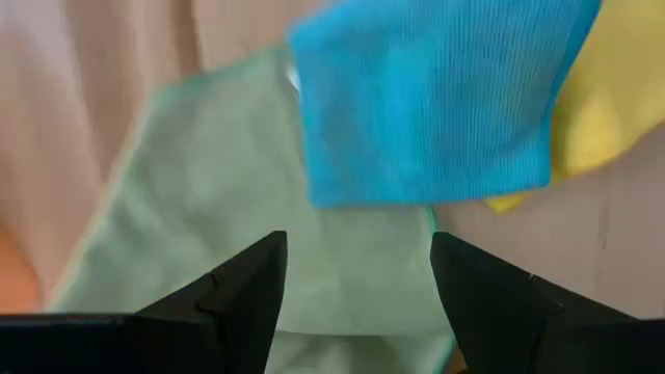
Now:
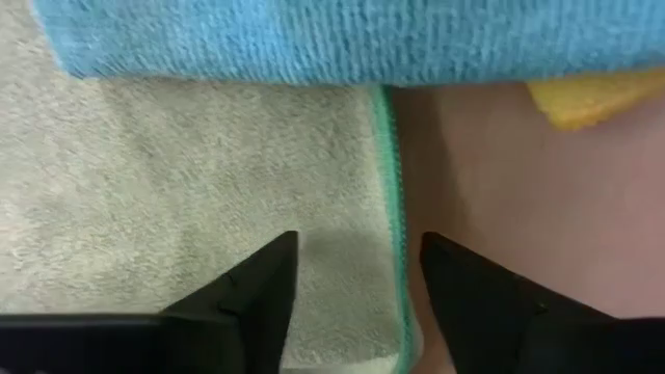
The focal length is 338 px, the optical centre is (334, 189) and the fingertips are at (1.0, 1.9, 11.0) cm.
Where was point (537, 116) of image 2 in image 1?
[489, 213]
